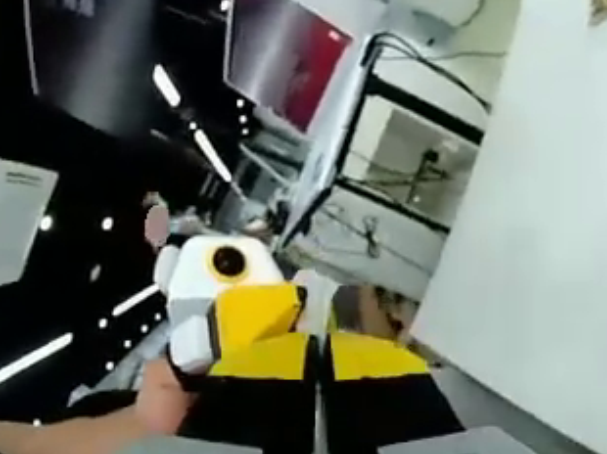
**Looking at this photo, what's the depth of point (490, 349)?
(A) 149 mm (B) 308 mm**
B

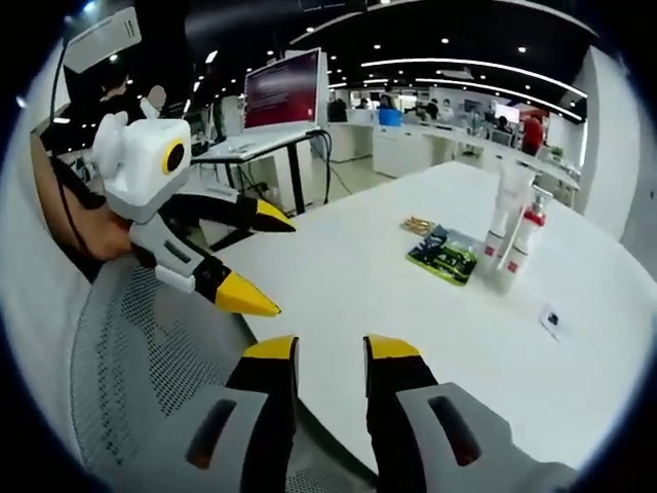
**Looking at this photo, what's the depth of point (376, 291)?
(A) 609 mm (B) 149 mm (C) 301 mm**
C

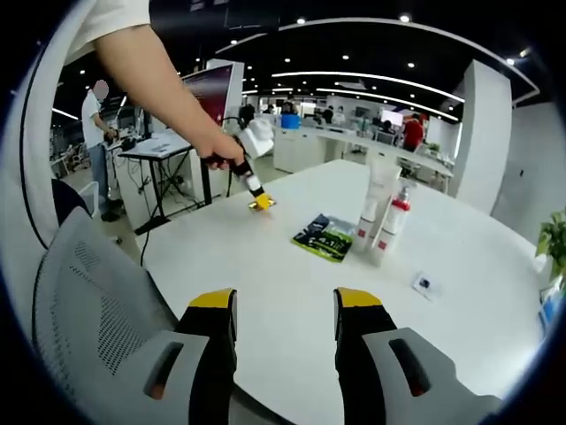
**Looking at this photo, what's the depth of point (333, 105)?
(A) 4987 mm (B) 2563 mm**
A

